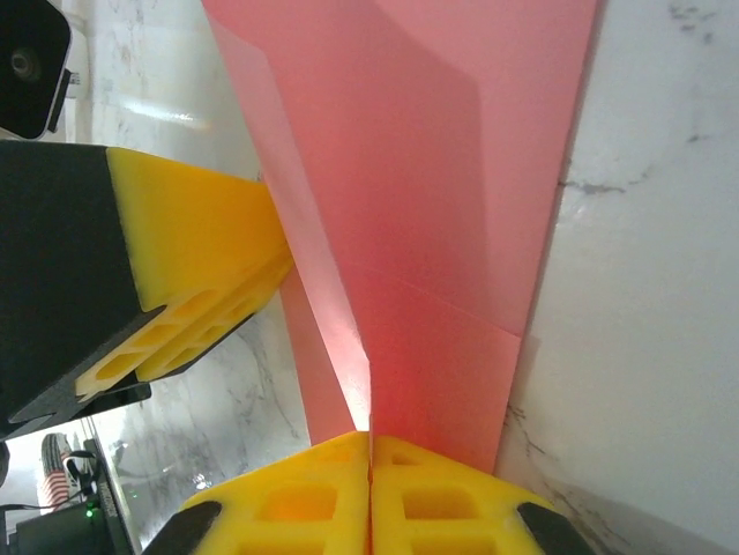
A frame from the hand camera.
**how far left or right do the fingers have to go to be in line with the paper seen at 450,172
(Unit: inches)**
right 0.6

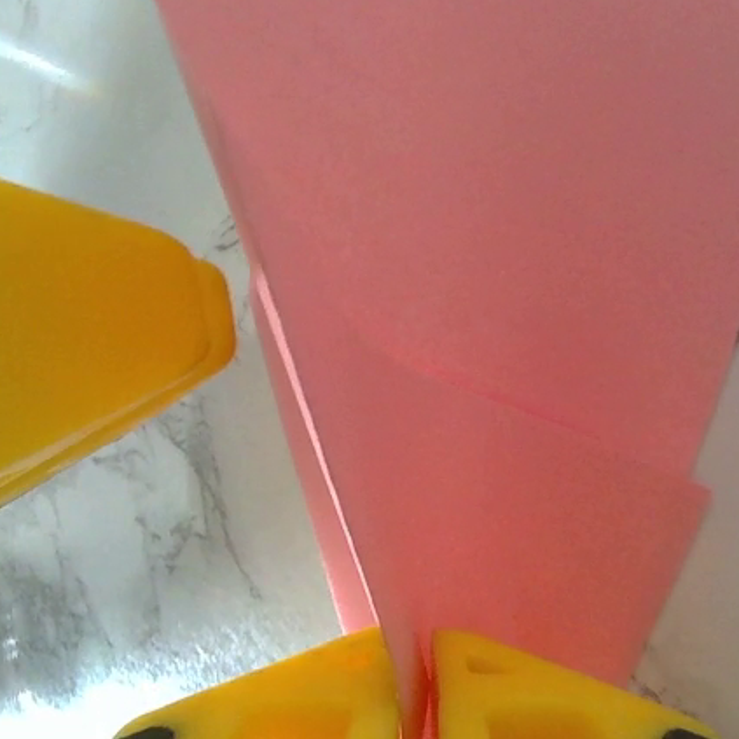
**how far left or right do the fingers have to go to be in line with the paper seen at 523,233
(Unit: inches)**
right 0.6

